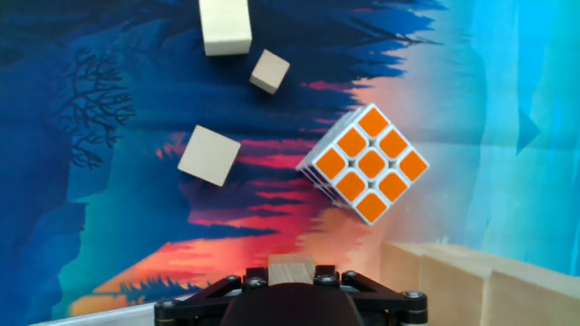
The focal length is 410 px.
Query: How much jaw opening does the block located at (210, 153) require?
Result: 0.030 m.
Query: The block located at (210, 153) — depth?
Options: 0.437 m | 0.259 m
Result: 0.259 m
